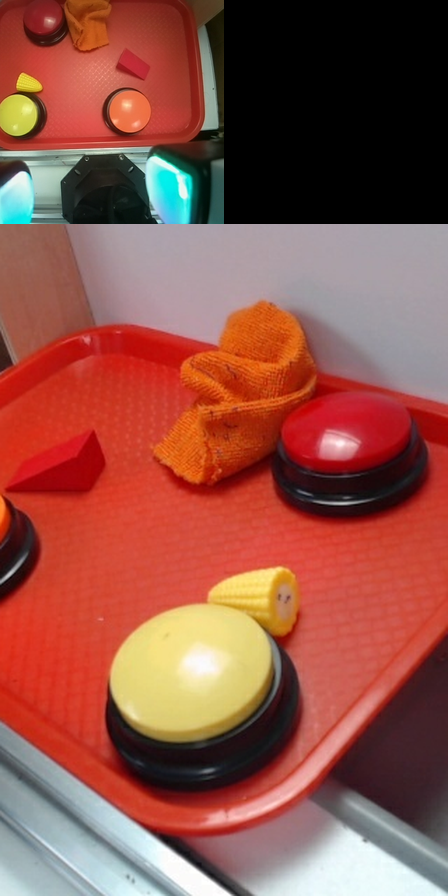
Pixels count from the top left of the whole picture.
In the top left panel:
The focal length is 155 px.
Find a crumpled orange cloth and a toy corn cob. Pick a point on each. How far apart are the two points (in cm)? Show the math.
Crumpled orange cloth: at (87, 22), depth ~ 28.9 cm
Toy corn cob: at (28, 83), depth ~ 27.7 cm
Gap in the image plane ~ 16.0 cm
Depth gap = 28.9 - 27.7 = 1.2 cm
Total distance = sqrt(gap in the image plane**2 + depth gap**2) = sqrt(16.0**2 + 1.2**2) = 16.0 cm
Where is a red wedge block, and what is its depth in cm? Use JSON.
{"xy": [133, 63], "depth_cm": 28.8}
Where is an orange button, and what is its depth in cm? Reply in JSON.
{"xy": [127, 110], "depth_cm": 27.6}
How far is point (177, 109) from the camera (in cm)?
30.3
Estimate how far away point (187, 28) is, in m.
0.304
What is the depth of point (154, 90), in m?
0.303
